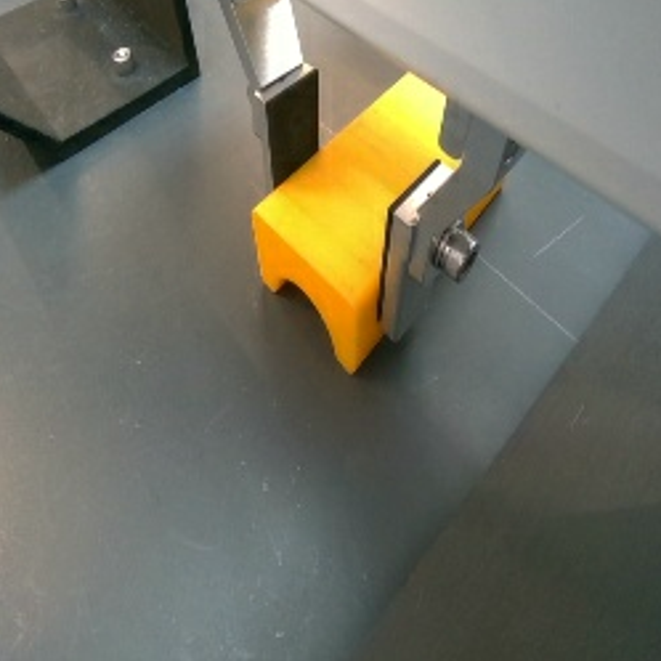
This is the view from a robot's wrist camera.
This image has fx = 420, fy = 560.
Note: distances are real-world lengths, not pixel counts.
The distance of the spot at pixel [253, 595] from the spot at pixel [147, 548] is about 0.033 m.
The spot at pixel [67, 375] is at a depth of 0.144 m.
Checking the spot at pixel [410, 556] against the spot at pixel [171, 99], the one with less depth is the spot at pixel [410, 556].
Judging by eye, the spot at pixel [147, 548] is 0.118 m from the camera.
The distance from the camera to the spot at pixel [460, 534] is 0.107 m.
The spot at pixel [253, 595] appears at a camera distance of 0.113 m.
